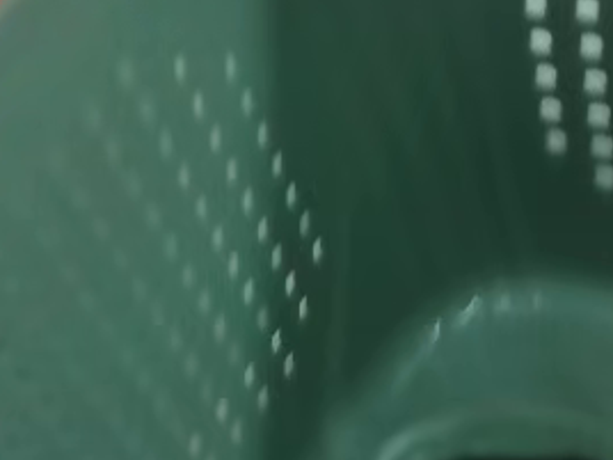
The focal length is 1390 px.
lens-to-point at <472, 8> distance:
0.286 metres
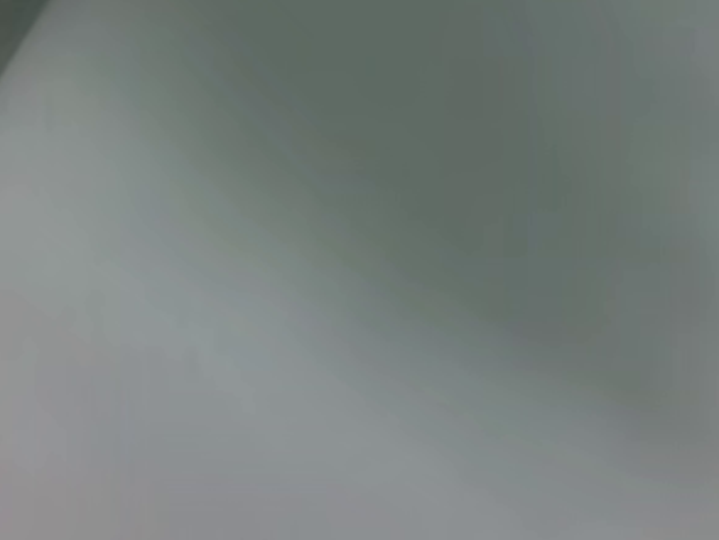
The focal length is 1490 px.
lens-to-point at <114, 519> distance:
0.194 metres
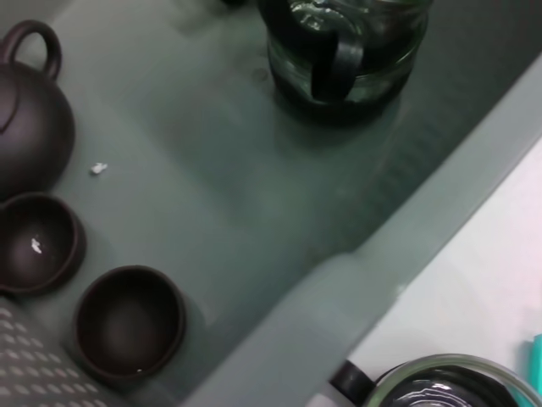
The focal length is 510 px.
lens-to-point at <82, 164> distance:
0.280 metres
